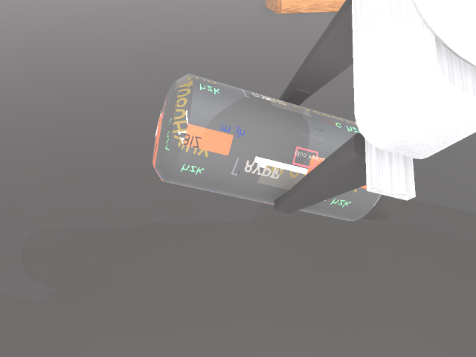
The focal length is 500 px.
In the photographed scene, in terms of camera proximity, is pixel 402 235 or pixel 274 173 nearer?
pixel 274 173

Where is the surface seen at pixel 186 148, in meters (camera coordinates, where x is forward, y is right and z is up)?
(0.252, -0.026, 0.015)

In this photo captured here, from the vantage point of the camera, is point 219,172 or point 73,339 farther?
point 73,339

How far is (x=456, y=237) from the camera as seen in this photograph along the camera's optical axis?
379 mm

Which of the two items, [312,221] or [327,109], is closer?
[312,221]

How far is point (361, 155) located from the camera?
200 mm

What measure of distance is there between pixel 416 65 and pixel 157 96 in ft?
1.955

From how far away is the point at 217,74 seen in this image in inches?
33.14

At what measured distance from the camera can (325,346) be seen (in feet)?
0.921

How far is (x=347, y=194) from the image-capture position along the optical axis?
28.6 cm

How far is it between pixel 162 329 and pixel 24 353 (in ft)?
0.251

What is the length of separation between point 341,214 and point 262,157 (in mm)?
69

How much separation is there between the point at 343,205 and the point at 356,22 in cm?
11.6

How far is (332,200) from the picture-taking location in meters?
0.287

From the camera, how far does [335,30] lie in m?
0.244

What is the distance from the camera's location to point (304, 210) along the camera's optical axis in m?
0.299

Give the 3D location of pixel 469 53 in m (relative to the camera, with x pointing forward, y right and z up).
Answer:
(0.158, 0.073, 0.039)
